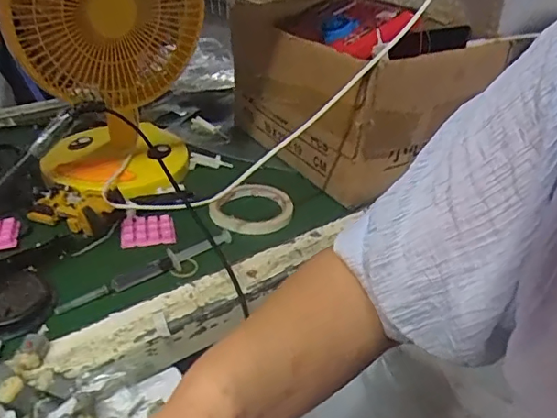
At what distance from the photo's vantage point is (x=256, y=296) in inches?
20.11

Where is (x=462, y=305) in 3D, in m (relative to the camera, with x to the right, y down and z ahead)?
(0.102, 0.054, 0.298)

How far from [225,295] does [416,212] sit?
0.228m

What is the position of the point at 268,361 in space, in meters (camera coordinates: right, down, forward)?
(-0.005, 0.084, 0.290)

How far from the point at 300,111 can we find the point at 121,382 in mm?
402

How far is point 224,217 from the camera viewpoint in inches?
24.26

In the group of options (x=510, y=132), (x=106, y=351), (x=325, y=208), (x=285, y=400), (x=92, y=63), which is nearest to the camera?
(x=510, y=132)

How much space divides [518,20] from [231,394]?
1053 mm

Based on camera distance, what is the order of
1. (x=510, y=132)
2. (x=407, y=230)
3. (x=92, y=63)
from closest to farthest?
(x=510, y=132)
(x=407, y=230)
(x=92, y=63)

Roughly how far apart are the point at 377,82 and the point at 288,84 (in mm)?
136

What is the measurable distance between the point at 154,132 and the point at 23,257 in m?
0.310

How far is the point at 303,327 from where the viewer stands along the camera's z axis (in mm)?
326

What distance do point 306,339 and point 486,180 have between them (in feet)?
0.452

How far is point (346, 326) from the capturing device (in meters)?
0.358

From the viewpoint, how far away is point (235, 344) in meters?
0.305

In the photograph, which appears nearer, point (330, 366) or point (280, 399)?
point (280, 399)

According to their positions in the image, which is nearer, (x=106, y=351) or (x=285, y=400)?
(x=285, y=400)

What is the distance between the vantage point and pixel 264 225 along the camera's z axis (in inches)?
23.83

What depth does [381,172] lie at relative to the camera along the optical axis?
0.649m

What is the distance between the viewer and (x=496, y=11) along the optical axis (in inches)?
40.19

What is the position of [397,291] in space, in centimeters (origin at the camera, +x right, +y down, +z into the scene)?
(7.4, 5.2, 33.4)

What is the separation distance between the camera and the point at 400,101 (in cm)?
60.0

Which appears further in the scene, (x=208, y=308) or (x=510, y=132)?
(x=208, y=308)
